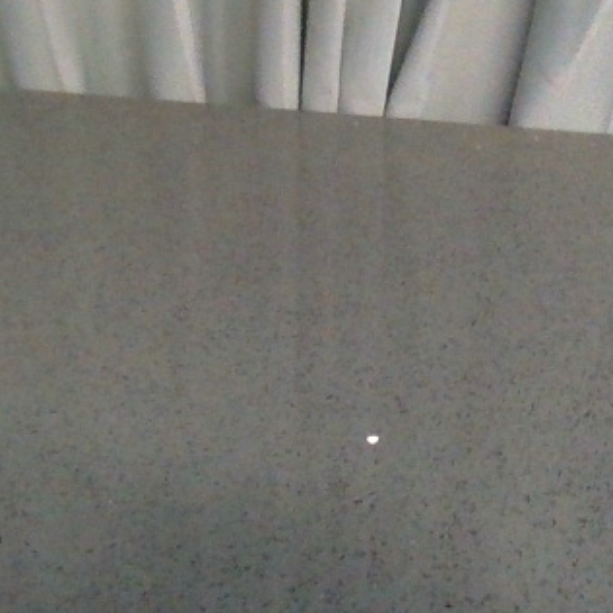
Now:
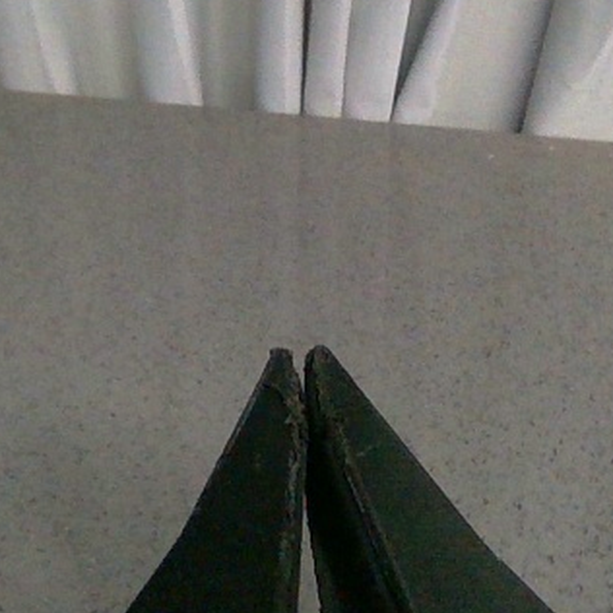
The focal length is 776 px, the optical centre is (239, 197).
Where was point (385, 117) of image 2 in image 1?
[378, 112]
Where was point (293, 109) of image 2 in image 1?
[292, 105]
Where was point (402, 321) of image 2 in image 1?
[393, 293]
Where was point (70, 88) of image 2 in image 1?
[80, 86]
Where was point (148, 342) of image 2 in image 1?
[157, 314]
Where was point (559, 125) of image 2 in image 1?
[543, 117]
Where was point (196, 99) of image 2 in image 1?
[200, 97]
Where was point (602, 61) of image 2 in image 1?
[582, 54]
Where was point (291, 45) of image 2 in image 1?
[290, 43]
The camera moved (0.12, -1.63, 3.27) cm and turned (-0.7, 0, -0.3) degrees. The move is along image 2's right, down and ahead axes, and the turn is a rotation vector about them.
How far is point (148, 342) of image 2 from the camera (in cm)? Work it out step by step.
Same point in image 1: (157, 314)
Lens distortion: small
Corrected for the turn = (157, 314) rotated by (0.7, 0, 0.3) degrees = (157, 304)
Parallax in y = 304 - 342 = -38 px
Pixels from centre = 304 - 197 = 107 px
Depth = (focal length · move down - pixels from centre · move ahead) / parallax = (776 · (-1.63) - 107 · 3.27) / (-38) = (-1264.88 - 349.89) / (-38) = -1614.77 / (-38) = 42.5 cm
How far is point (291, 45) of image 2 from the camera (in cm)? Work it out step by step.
Same point in image 1: (290, 43)
Lens distortion: small
Corrected for the turn = (290, 43) rotated by (0.7, 0, 0.3) degrees = (291, 33)
Parallax in y = 33 - 45 = -12 px
Pixels from centre = 33 - 197 = -164 px
Depth = (focal length · move down - pixels from centre · move ahead) / parallax = (776 · (-1.63) - (-164) · 3.27) / (-12) = (-1264.88 - (-536.28)) / (-12) = -728.6 / (-12) = 60.7 cm
